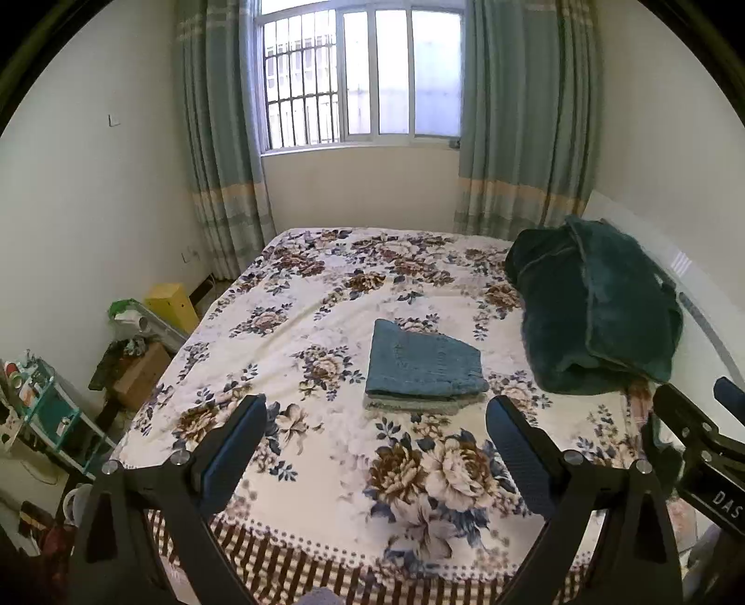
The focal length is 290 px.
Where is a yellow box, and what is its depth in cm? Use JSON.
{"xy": [172, 305], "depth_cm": 139.1}
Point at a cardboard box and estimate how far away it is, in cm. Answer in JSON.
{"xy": [140, 374], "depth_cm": 108.8}
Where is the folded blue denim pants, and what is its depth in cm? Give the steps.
Location: (424, 367)
Edge pixels: (370, 355), (481, 371)
Size in pixels = sqrt((481 - 370)^2 + (371 - 355)^2) = 112 px
Real size ≈ 28.9 cm
Distance from the camera = focal length * real size / size in pixels = 290 * 28.9 / 112 = 74.8 cm
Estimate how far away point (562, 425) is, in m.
0.63
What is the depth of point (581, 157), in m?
1.16
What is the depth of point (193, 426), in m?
0.64
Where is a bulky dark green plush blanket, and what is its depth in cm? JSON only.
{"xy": [596, 316], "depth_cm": 60.4}
